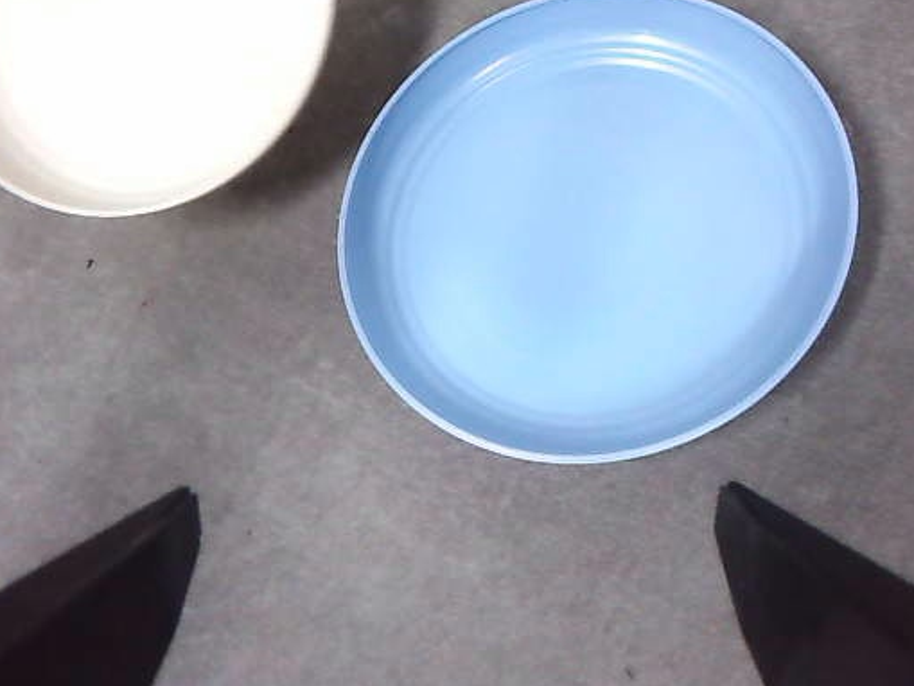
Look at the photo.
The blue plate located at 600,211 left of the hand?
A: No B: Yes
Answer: A
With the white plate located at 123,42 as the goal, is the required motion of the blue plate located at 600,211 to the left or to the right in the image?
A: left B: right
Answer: A
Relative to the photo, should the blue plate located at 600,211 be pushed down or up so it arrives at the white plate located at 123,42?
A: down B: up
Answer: B
